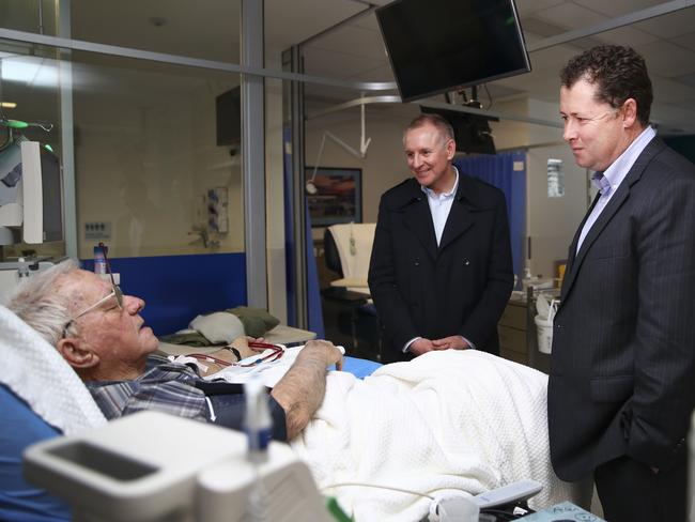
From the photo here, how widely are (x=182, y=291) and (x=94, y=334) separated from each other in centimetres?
165

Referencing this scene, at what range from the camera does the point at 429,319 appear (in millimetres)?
2256

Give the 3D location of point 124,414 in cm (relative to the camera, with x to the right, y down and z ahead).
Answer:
(-47, 32, 116)

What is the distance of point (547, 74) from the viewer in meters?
5.36

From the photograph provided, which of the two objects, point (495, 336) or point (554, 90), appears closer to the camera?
point (495, 336)

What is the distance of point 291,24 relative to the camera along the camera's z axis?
12.2ft

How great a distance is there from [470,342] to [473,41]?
57.4 inches

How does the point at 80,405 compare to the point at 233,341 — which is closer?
the point at 80,405

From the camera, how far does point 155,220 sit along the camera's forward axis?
2.93 m

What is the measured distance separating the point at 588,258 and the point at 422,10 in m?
1.88

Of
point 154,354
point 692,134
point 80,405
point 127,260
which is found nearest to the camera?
point 80,405

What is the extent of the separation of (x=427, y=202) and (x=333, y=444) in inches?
49.3

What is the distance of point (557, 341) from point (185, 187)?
225 centimetres

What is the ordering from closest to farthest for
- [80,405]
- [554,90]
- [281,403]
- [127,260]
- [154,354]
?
[80,405]
[281,403]
[154,354]
[127,260]
[554,90]

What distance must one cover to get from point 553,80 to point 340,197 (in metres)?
2.92

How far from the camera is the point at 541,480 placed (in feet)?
4.68

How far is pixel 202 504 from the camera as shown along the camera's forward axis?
1.66 ft

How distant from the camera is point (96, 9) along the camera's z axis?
2.75m

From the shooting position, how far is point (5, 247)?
2316mm

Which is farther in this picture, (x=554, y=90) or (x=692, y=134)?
(x=692, y=134)

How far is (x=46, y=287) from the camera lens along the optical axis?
52.1 inches

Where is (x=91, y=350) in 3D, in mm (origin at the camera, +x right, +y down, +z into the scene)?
(-611, 213, 1316)

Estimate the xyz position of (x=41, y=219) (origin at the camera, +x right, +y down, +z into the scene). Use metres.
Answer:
(-1.19, -0.16, 2.14)
